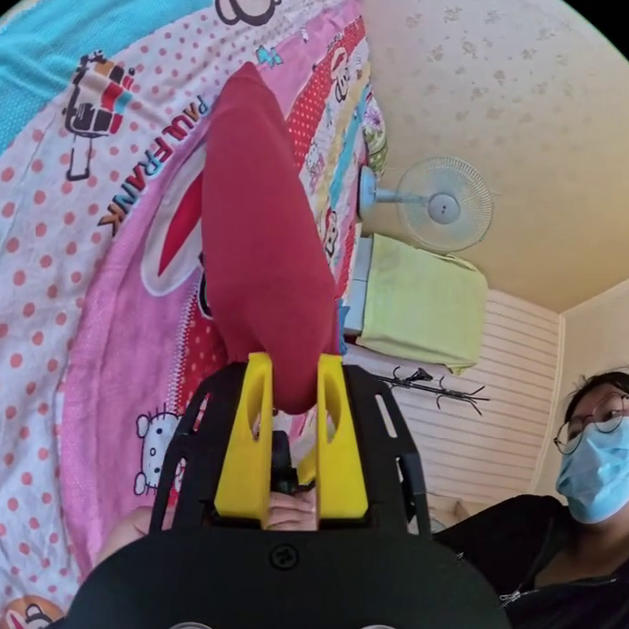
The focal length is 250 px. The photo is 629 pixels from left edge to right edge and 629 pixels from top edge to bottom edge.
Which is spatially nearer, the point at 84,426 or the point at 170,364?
the point at 84,426

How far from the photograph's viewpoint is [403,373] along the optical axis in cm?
258.3

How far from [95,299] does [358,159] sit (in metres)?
1.381

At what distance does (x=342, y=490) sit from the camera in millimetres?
60

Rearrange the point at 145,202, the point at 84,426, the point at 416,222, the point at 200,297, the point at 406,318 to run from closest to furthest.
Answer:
the point at 84,426 → the point at 145,202 → the point at 200,297 → the point at 416,222 → the point at 406,318

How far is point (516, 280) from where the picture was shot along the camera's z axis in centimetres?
249.0

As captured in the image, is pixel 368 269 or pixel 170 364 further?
pixel 368 269

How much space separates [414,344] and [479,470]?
80.25 inches

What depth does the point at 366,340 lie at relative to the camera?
8.469 feet

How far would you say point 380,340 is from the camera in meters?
2.542

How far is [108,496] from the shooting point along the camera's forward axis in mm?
152

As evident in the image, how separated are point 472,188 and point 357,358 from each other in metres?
2.010

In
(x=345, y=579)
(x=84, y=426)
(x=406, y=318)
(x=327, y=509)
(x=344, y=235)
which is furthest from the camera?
(x=406, y=318)

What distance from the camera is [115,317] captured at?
0.657ft

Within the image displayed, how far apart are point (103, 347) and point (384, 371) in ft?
8.901

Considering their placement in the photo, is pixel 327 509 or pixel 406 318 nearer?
pixel 327 509

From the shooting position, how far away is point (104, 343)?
18.7cm

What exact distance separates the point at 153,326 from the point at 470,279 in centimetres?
306.8

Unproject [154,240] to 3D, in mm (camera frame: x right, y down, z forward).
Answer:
(-170, -88, 238)

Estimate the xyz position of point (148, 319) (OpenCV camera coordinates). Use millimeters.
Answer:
(-181, -1, 241)

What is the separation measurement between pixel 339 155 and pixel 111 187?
0.906 meters

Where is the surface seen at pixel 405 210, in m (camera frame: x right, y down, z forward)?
(0.562, -0.659, 1.470)

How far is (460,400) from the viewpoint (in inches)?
101.46
